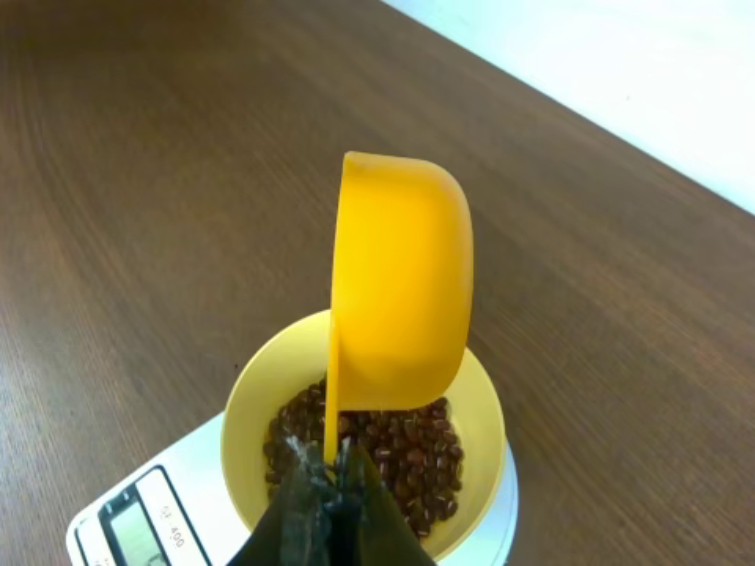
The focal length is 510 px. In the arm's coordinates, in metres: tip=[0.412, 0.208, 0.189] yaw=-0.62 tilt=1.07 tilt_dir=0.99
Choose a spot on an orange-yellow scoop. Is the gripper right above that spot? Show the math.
Orange-yellow scoop: at (400, 283)
Going straight down, the gripper lands: below the image
Offset right in the image ~ 0.013 m
Offset up in the image ~ 0.031 m
Image right, in the arm's axes = (cos(yaw), sin(yaw)) = (cos(-0.62), sin(-0.62)) = (0.814, -0.581)
Image up, in the arm's axes = (-sin(yaw), cos(yaw)) = (0.581, 0.814)
Move = offset right * image right + offset up * image up = 0.013 * (0.814, -0.581) + 0.031 * (0.581, 0.814) = (0.029, 0.018) m
Target = tip + move = (0.412, 0.208) + (0.029, 0.018) = (0.441, 0.226) m
Length of the move = sqrt(0.029**2 + 0.018**2) = 0.034 m
Lined up (within 0.02 m)? 0.034 >= 0.02, so no
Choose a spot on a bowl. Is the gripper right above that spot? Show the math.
Bowl: at (254, 393)
Going straight down, the gripper lands: below the image
Offset right in the image ~ -0.050 m
Offset up in the image ~ 0.072 m
Image right, in the arm's axes = (cos(yaw), sin(yaw)) = (cos(-0.62), sin(-0.62)) = (0.814, -0.581)
Image up, in the arm's axes = (-sin(yaw), cos(yaw)) = (0.581, 0.814)
Move = offset right * image right + offset up * image up = -0.050 * (0.814, -0.581) + 0.072 * (0.581, 0.814) = (0.001, 0.088) m
Target = tip + move = (0.412, 0.208) + (0.001, 0.088) = (0.413, 0.296) m
Length of the move = sqrt(0.001**2 + 0.088**2) = 0.088 m
Lined up (within 0.02 m)? 0.088 >= 0.02, so no
